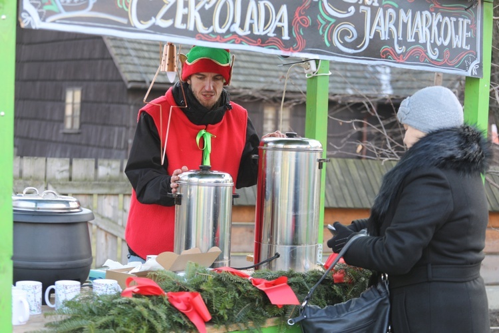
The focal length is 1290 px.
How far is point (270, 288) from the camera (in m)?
4.88
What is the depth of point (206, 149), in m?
6.26
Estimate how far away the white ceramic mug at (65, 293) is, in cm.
471.9
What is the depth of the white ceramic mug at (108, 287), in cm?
471.5
